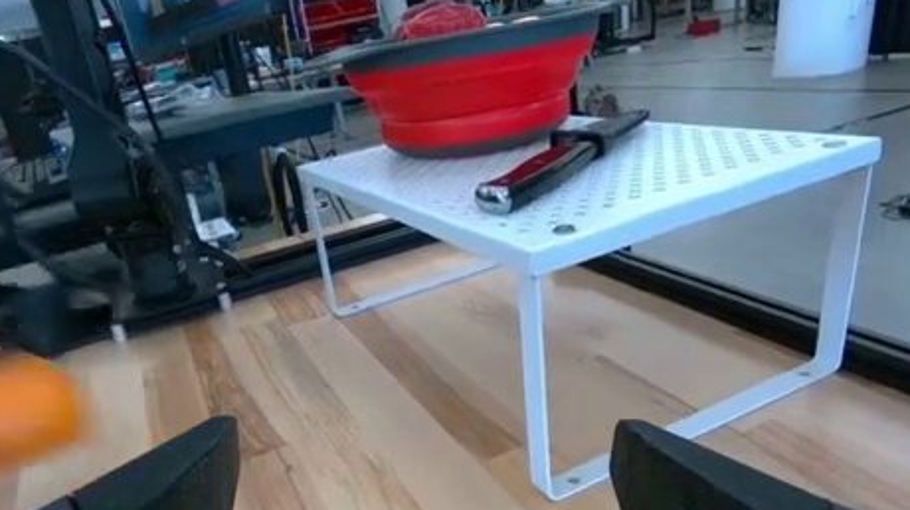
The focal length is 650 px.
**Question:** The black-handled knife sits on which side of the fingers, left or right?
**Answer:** Right.

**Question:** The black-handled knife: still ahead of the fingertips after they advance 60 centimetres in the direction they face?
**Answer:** No.

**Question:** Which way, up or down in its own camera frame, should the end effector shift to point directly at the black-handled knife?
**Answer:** Up.

